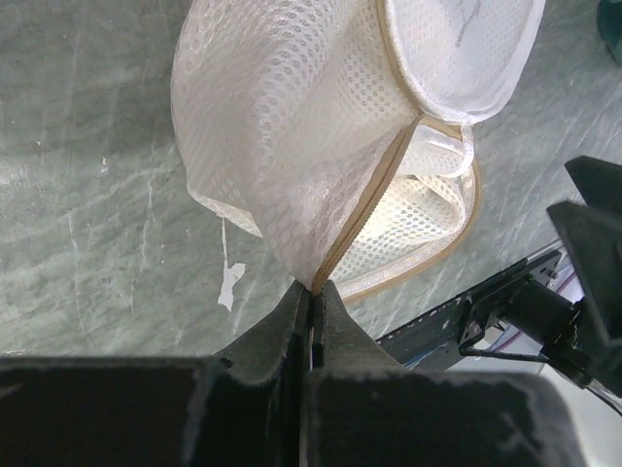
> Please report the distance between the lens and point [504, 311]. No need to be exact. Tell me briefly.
Depth: 49 cm.
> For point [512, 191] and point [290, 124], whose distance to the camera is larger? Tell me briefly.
It's point [512, 191].
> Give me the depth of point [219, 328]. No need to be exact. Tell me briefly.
26 cm or so.
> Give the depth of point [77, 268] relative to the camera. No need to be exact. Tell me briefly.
About 19 cm.
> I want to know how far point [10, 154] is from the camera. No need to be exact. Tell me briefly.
I'd estimate 16 cm.
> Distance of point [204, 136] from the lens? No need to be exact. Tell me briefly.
15 cm, roughly.
